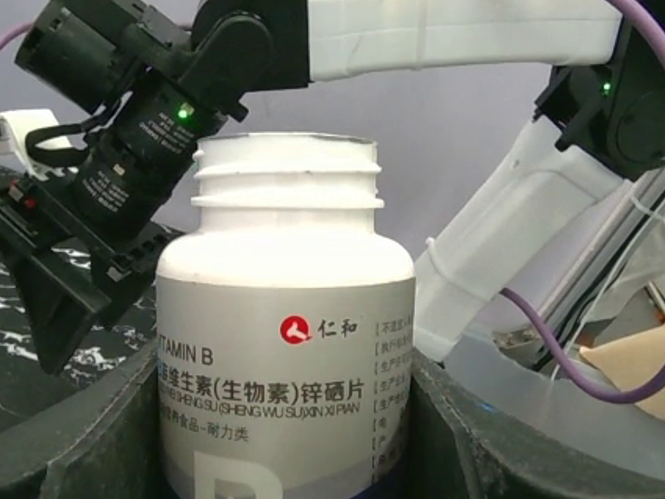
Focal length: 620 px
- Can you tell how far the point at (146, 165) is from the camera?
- 0.360 meters
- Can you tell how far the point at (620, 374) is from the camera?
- 0.867 meters
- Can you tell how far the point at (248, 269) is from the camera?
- 0.100 meters
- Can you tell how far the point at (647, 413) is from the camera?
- 0.843 meters
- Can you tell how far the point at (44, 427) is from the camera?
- 0.087 meters
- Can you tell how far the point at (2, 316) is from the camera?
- 0.541 meters
